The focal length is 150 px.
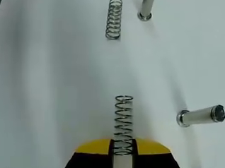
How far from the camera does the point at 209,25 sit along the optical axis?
16.2 cm

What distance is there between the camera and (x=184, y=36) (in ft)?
0.515

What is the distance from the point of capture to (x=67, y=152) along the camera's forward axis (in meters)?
0.127

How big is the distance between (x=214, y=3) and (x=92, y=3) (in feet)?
0.634

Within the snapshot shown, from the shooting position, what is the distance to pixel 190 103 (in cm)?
13.6

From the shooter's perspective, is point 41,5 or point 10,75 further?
point 41,5

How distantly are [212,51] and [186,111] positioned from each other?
0.085 m

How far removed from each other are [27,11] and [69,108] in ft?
0.512

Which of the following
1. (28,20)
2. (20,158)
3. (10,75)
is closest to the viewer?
(20,158)

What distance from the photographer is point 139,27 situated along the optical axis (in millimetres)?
160

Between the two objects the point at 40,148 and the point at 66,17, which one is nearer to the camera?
the point at 40,148

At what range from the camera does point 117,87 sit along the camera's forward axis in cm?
14.3

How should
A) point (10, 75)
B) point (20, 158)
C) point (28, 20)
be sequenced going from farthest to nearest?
point (28, 20), point (10, 75), point (20, 158)

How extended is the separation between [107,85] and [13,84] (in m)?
0.108

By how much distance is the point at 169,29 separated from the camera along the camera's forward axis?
160 mm

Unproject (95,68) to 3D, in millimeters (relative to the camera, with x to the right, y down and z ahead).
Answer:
(-17, -15, 148)

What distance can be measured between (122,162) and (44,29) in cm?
17.2

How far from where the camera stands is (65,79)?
0.146 m

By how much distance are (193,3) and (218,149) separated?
19.6cm

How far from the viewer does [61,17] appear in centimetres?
16.7

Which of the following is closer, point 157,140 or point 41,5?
point 157,140

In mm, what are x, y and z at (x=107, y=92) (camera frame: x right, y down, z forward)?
(-4, 8, 142)

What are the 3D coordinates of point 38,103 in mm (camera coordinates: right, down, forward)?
(-77, 21, 140)
